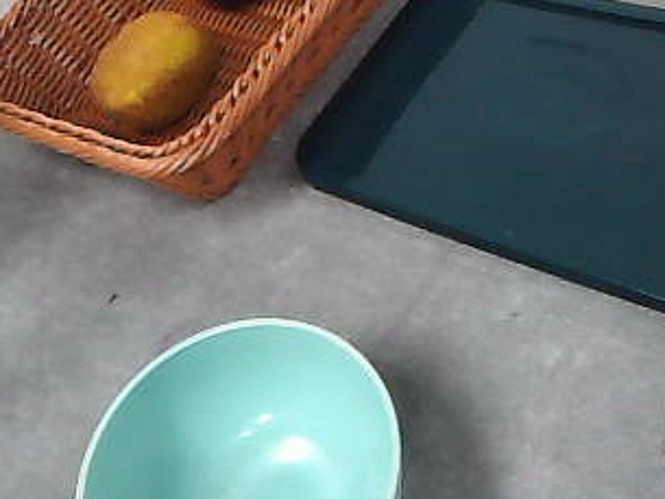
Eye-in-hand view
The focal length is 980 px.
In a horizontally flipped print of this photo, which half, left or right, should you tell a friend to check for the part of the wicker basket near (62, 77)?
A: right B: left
A

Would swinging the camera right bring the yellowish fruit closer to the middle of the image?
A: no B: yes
A

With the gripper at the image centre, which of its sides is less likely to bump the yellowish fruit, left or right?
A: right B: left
A

